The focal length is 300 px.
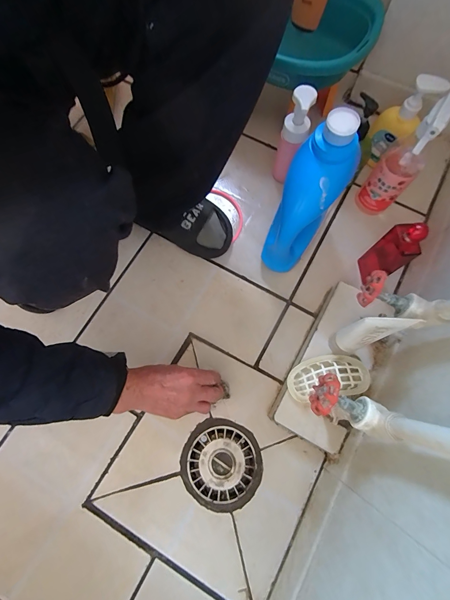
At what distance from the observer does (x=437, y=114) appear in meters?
0.384

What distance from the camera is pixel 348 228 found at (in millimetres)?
595

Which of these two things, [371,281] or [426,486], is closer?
[426,486]

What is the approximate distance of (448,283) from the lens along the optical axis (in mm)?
427

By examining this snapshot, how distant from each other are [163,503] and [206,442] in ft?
0.354

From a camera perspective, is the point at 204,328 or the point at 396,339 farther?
the point at 204,328

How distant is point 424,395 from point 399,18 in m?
0.626

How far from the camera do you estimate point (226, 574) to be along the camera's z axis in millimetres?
433

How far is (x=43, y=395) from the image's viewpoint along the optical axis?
32.9 cm

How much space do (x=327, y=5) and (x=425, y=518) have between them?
80.5 centimetres

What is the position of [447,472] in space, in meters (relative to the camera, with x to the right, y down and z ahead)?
(0.189, 0.147, 0.252)

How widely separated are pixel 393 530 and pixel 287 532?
22.6 cm

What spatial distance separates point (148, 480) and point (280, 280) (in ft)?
1.336

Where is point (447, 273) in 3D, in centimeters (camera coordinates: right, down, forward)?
(33.1, -3.9, 44.0)

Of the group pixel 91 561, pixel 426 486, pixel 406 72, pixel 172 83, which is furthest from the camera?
pixel 406 72

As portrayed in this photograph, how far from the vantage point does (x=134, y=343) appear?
518 millimetres

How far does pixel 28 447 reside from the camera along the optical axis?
479mm

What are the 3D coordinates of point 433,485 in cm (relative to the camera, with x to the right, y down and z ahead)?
(18.2, 16.2, 25.8)

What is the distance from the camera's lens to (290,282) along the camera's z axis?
0.566 meters

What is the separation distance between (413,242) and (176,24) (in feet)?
1.301

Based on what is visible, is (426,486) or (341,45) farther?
(341,45)

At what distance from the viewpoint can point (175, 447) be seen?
19.10 inches

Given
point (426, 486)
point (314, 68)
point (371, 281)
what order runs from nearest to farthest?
point (426, 486), point (371, 281), point (314, 68)
